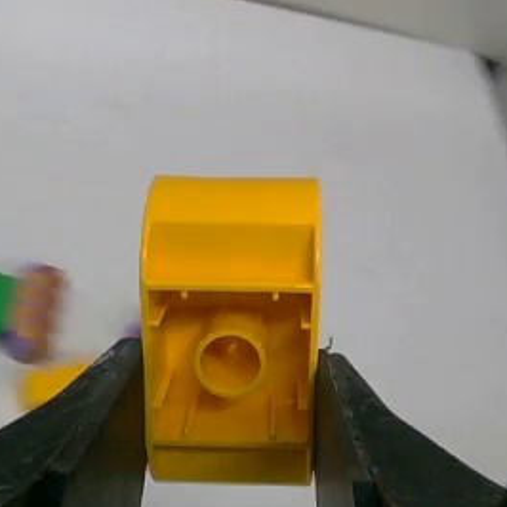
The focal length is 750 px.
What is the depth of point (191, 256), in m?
0.133
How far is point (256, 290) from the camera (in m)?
0.130
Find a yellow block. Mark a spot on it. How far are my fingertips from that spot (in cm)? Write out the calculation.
Where the fingertips would meet: pixel (230, 363), depth ≈ 14.9 cm
Yellow block: pixel (229, 263), depth ≈ 13.3 cm
Forward = object depth - fingertip depth = 13.3 - 14.9 = -1.6 cm
Right of the fingertips ≈ 0.0 cm
Down from the fingertips ≈ -1.9 cm
Distance = √(forward² + right² + down²) = √((-1.6)² + 0.0² + (-1.9)²) = 2.5 cm
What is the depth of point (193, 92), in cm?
69.1
